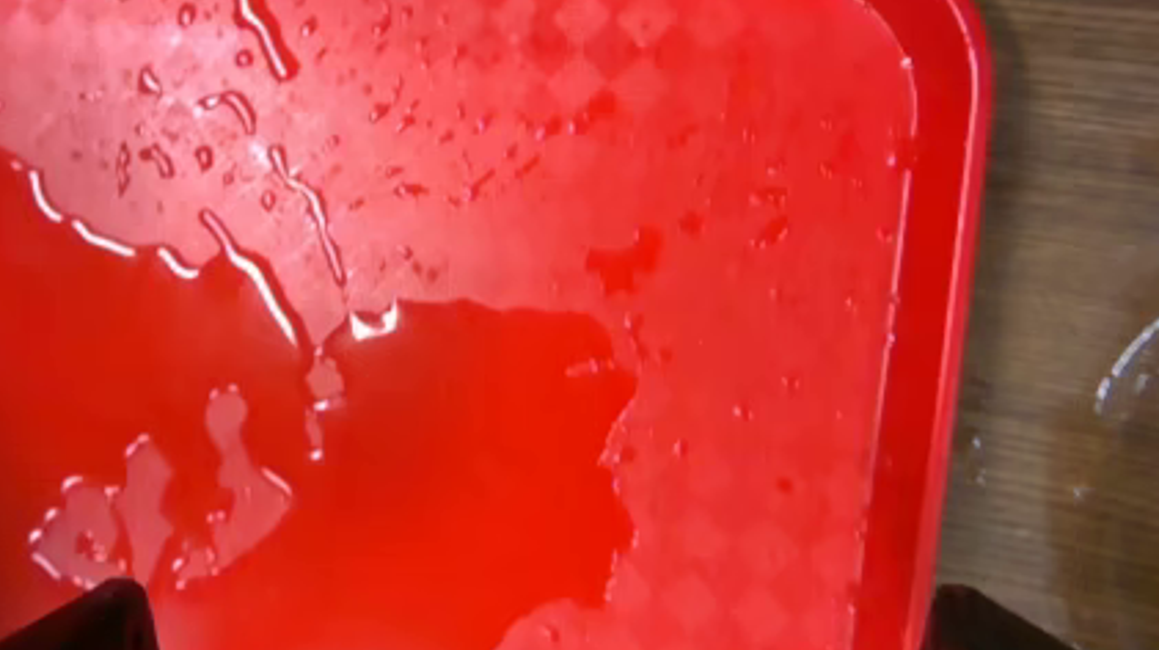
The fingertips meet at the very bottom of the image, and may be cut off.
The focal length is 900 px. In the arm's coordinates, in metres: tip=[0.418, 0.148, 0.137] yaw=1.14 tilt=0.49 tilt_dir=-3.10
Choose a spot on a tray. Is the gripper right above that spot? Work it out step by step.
Tray: pixel (334, 260)
Where the gripper would land: (666, 432)
Gap right in the picture ≈ -0.095 m
Gap up in the picture ≈ 0.044 m
Picture right, in the arm's axes = (cos(yaw), sin(yaw)) = (cos(1.14), sin(1.14)) = (0.418, 0.909)
Picture up, in the arm's axes = (-sin(yaw), cos(yaw)) = (-0.909, 0.418)
Move = gap right × picture right + gap up × picture up = -0.095 × (0.418, 0.909) + 0.044 × (-0.909, 0.418) = (-0.080, -0.068) m
New position = tip + move = (0.418, 0.148) + (-0.080, -0.068) = (0.338, 0.080) m
Distance to move = √((-0.080)² + (-0.068)²) = 0.105 m
Lined up (within 0.02 m)? 0.105 ≥ 0.02, so no
